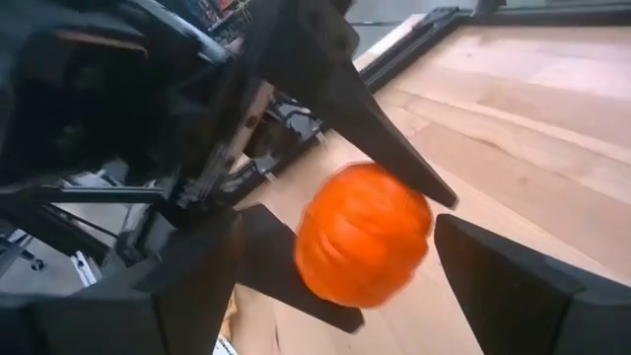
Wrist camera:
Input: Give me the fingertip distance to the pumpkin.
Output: Estimated at 0.7 cm.
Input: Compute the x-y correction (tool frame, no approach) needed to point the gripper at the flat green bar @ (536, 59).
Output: I don't see a flat green bar.
